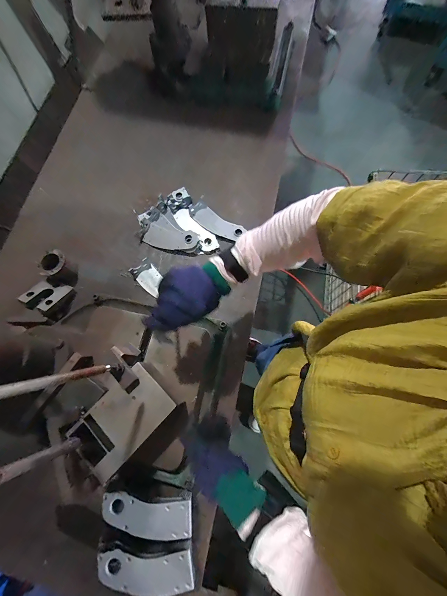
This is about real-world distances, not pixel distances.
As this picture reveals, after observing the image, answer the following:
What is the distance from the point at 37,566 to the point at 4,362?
1.510 ft

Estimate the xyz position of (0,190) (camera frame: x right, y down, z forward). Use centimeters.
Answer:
(-92.7, -44.4, 102.3)

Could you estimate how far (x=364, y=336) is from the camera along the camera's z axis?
0.792ft

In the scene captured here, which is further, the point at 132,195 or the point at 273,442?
the point at 132,195

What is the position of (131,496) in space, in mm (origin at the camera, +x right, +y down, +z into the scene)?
(-183, 394, 490)

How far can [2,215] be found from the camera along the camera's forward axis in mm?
1015

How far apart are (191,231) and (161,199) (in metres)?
0.137

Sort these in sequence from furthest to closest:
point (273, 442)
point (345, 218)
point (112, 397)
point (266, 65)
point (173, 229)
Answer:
point (266, 65)
point (173, 229)
point (112, 397)
point (273, 442)
point (345, 218)

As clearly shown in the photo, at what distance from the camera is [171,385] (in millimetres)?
550

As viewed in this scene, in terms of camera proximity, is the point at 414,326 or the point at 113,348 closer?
the point at 414,326

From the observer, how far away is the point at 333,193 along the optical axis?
33.7 centimetres

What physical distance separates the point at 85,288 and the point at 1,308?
204 mm

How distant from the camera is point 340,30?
1.792 metres

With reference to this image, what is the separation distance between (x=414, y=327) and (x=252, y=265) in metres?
0.237

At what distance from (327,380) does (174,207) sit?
640 mm

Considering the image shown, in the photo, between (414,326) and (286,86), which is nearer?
(414,326)

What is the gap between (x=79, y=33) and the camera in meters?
1.171

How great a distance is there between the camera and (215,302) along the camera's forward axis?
43.2 centimetres

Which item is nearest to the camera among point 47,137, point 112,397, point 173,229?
point 112,397

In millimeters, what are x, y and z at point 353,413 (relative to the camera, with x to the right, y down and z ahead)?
(117, 104, 222)

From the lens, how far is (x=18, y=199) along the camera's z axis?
1.027 meters

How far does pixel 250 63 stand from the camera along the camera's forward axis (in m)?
0.835

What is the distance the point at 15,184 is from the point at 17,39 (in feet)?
1.926
